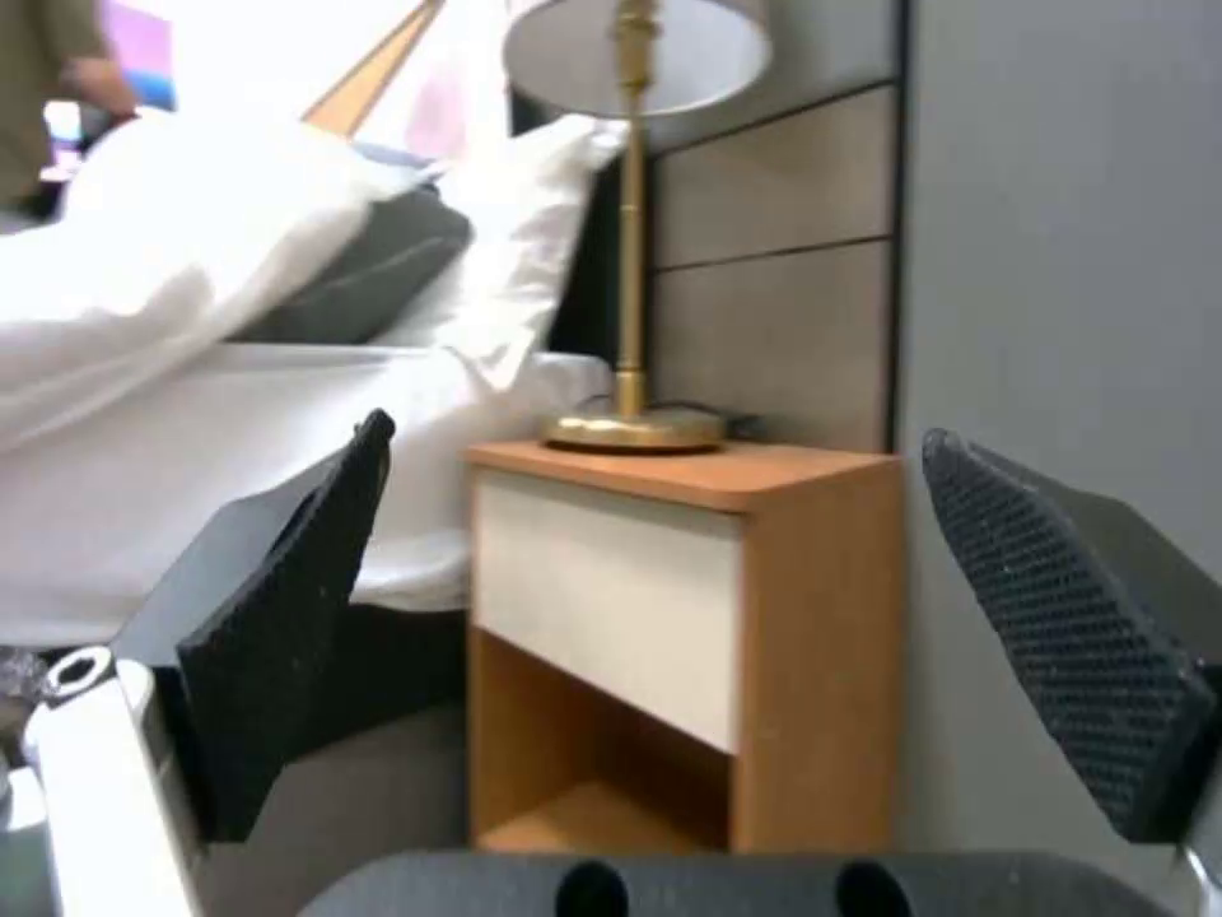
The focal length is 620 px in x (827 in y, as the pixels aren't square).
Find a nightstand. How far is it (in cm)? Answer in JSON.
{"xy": [689, 628], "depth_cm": 48.8}
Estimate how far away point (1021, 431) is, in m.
0.58
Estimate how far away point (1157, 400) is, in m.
0.50
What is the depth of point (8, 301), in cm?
45.5
